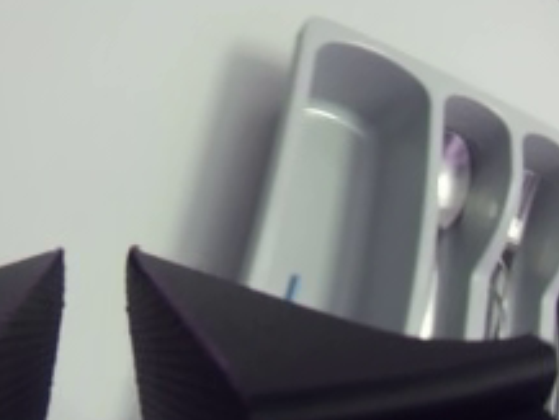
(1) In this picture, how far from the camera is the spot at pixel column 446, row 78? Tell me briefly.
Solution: Roughly 33.4 centimeters from the viewpoint.
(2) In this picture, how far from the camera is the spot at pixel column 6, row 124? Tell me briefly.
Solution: Roughly 27.9 centimeters from the viewpoint.
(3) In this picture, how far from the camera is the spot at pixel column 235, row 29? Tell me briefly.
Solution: Roughly 36.0 centimeters from the viewpoint.
